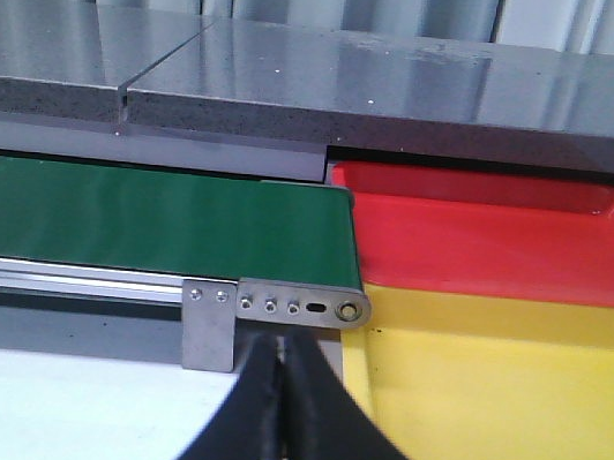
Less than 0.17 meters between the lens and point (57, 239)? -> no
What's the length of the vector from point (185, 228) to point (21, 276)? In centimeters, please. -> 10.6
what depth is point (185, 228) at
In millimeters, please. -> 388
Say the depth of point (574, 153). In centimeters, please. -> 60.5
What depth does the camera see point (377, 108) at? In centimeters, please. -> 61.2
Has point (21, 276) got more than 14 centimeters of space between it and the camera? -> yes
